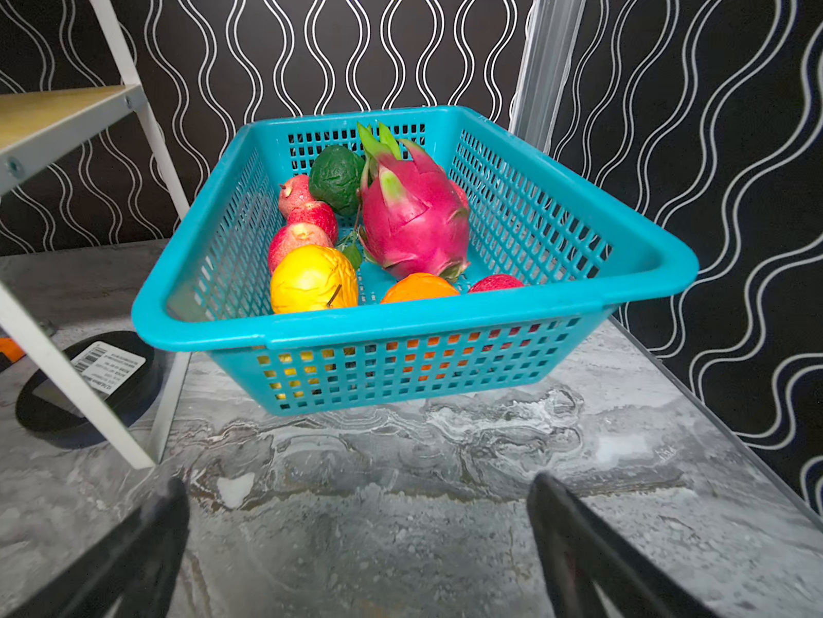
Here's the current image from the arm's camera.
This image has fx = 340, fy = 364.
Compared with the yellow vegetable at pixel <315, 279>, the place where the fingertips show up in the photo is lower.
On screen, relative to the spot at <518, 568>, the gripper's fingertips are higher.
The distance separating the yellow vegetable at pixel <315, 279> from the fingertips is 15.9cm.
